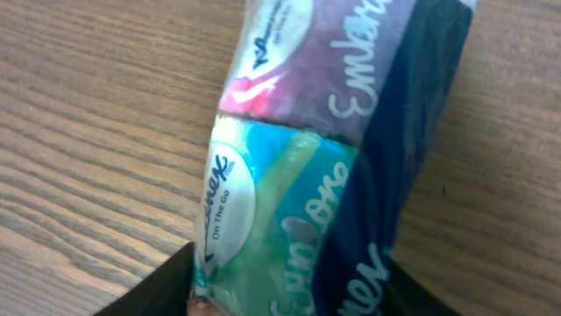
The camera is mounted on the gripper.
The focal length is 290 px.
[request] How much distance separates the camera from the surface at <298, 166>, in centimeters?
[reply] 7.0
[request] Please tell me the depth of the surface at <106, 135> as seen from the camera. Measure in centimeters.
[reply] 14.9
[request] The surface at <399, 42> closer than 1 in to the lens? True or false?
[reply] False
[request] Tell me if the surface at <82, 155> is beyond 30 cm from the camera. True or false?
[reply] False
